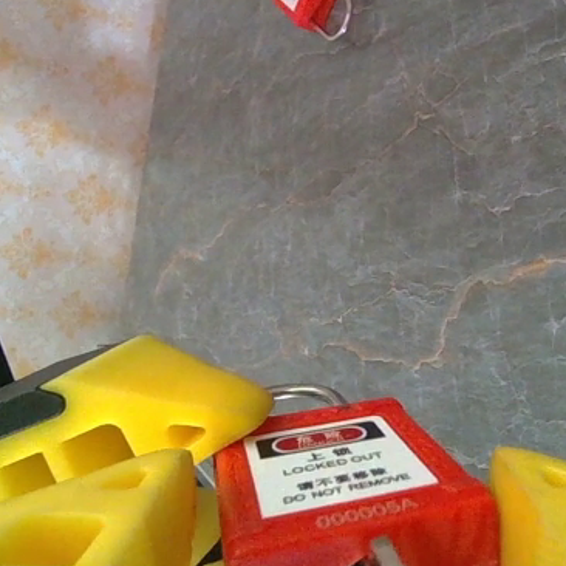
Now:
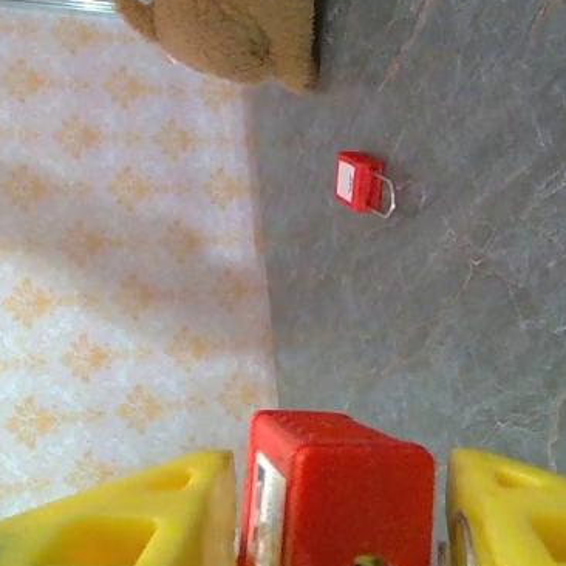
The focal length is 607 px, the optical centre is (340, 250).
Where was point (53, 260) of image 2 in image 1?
out of view
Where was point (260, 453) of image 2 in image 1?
moved
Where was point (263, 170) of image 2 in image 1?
out of view
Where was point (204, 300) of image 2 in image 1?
[76, 83]
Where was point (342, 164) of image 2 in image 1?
out of view
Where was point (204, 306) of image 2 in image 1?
[75, 90]
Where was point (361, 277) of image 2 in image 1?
[275, 102]
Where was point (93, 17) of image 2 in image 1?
out of view
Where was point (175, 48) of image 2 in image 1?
out of view
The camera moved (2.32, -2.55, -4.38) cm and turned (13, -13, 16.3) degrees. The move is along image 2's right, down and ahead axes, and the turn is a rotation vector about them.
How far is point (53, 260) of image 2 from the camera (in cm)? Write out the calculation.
In image 1: out of view, so can't triangulate
Depth ≈ 74.4 cm
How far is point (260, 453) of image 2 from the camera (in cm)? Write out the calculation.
In image 1: it moved, so can't triangulate
Depth ≈ 10.3 cm
